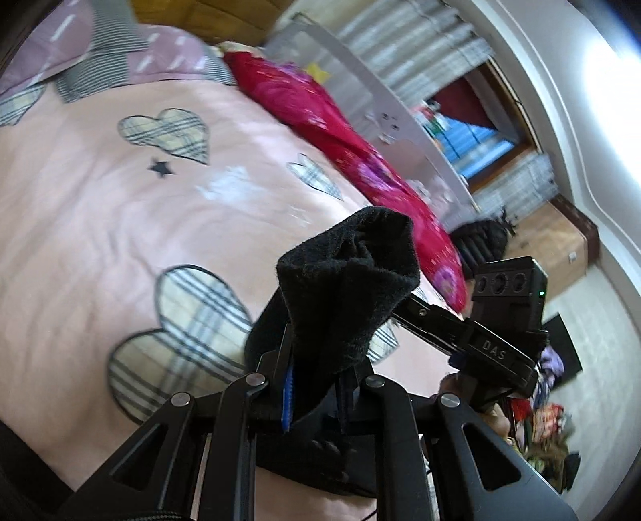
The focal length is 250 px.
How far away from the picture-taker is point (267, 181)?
0.532 m

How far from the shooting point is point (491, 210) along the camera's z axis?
7.507 ft

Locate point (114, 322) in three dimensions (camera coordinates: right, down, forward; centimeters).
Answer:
(-20.0, 5.2, 18.1)

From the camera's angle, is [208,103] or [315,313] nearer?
[315,313]

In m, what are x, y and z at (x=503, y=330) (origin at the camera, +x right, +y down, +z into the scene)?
(0.176, 0.056, 0.177)

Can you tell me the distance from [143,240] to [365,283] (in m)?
0.290

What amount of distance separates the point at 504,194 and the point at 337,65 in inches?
90.43

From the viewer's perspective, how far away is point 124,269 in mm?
214

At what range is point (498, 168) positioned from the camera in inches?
85.21

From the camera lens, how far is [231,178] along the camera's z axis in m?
0.441

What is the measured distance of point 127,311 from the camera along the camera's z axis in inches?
7.81

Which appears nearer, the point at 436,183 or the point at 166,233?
the point at 166,233

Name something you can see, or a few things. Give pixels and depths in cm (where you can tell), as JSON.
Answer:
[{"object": "red quilt", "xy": [341, 132], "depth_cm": 89.5}, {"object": "black fleece pants", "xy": [349, 289], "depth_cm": 7.5}, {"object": "white rail", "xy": [405, 116], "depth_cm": 139.2}, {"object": "pink bed cover", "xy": [100, 225]}]

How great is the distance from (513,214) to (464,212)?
1208 millimetres

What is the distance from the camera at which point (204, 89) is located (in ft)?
1.727

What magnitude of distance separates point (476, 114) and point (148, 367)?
3998 millimetres

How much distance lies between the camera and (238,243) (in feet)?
1.243
